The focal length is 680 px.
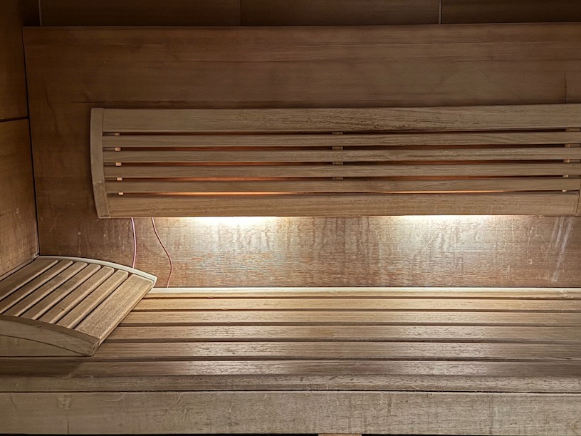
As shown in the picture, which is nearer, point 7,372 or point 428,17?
point 7,372

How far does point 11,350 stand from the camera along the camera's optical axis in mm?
2426

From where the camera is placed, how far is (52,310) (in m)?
2.52

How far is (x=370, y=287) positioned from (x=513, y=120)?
3.16 feet

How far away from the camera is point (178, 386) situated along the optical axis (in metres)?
2.23

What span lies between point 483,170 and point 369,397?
115cm

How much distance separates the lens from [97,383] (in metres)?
2.25

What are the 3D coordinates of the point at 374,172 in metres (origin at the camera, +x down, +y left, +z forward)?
(-0.19, -0.35, 2.87)

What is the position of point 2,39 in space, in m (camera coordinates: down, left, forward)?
(-0.72, 1.16, 2.80)

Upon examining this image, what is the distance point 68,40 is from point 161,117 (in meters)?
0.51

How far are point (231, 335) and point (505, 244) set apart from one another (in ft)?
4.30

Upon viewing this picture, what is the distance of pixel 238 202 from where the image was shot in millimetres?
2940

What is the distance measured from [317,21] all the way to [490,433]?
73.7 inches

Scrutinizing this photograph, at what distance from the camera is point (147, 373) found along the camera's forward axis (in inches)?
89.1

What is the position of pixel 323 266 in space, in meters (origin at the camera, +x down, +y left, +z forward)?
(0.22, -0.15, 3.11)

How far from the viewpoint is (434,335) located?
8.23 feet

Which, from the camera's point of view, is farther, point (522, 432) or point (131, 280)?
point (131, 280)

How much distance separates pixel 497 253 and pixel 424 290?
1.20ft

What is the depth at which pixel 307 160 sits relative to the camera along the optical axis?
113 inches

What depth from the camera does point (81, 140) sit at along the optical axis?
2988mm

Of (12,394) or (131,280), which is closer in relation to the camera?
(12,394)
